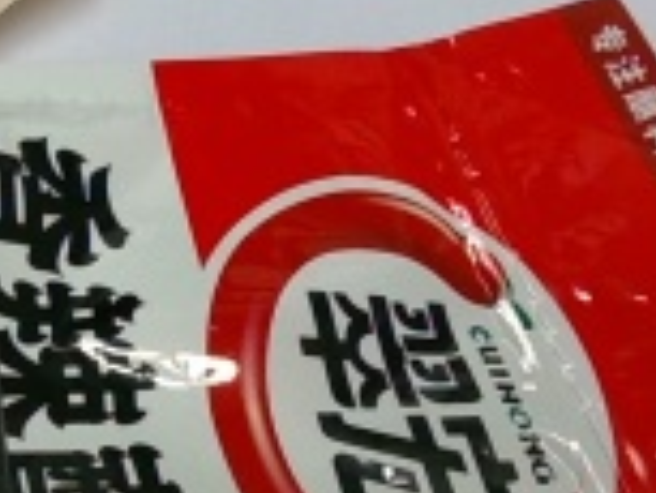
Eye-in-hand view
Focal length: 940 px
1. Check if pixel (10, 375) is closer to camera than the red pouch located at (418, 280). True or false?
true
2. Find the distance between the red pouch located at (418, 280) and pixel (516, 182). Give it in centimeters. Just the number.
3
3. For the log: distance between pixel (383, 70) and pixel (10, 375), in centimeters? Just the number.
10
